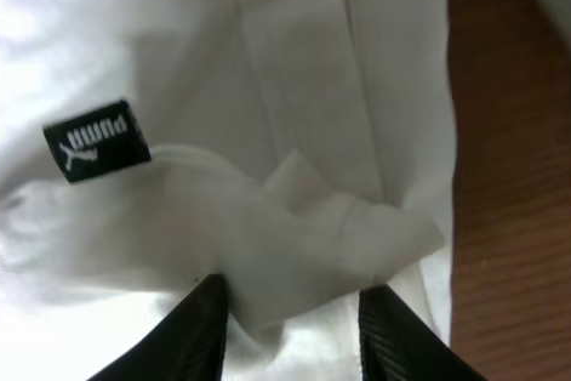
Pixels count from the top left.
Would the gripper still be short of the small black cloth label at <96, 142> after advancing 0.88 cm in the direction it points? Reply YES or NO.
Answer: YES
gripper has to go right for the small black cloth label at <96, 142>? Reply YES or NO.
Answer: NO
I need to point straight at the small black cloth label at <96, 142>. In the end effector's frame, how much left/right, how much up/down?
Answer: 5.1 cm to the left, 3.3 cm up
